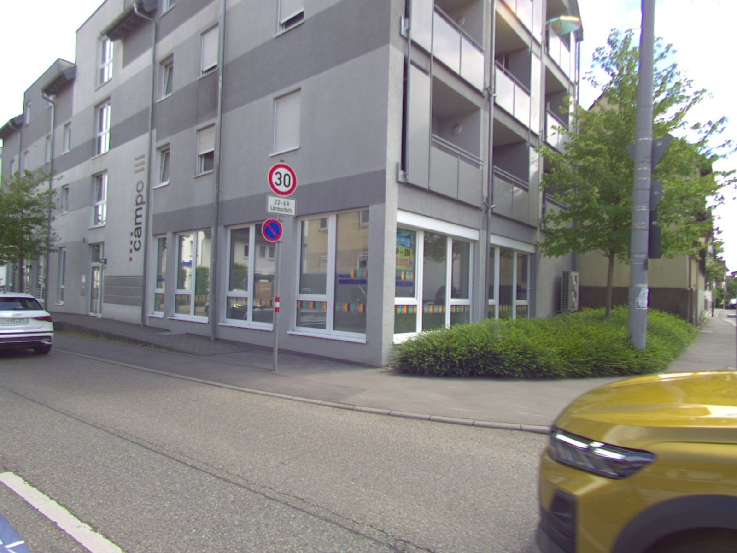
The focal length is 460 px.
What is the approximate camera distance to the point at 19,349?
878 centimetres

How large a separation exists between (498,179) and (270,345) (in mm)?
7308

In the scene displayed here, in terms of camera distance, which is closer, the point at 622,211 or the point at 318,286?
the point at 318,286

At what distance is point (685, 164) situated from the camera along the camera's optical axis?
1118 cm

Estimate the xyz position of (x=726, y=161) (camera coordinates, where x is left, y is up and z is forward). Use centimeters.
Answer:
(-951, 298, 1281)

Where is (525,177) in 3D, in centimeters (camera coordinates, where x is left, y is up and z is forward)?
(-479, 294, 1435)

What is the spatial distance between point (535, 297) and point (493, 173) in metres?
4.78

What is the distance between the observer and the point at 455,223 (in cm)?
1088

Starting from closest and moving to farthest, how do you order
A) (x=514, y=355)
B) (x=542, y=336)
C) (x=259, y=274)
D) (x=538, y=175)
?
(x=514, y=355) < (x=542, y=336) < (x=259, y=274) < (x=538, y=175)

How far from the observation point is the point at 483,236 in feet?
39.4

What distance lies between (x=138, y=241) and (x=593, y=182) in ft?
46.2

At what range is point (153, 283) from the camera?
15001 millimetres

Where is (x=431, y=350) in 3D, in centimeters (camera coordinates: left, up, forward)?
(-109, -125, 811)

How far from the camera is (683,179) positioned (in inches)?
510

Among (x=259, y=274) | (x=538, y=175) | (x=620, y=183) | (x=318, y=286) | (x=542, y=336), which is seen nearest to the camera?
(x=542, y=336)

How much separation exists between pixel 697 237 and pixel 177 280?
14137 millimetres

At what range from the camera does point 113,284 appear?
16672 millimetres

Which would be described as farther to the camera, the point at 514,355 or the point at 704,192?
the point at 704,192

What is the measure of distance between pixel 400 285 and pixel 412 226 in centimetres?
125

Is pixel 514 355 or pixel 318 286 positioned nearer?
pixel 514 355

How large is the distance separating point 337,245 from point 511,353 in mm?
4075

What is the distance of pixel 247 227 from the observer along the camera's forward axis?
1178 centimetres

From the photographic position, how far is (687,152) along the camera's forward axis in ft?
37.4
